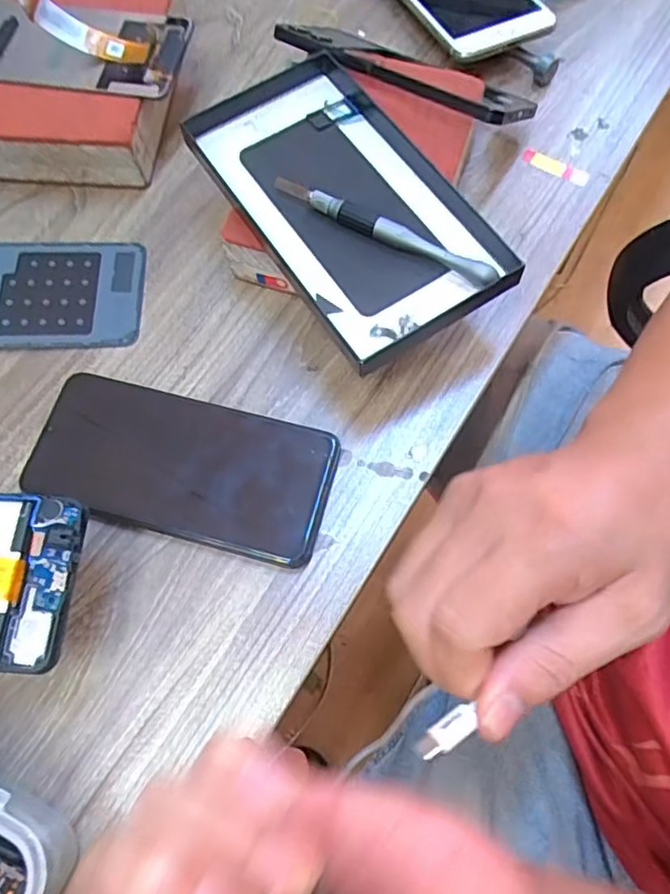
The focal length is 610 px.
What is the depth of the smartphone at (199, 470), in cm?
32.9
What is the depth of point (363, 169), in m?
0.330
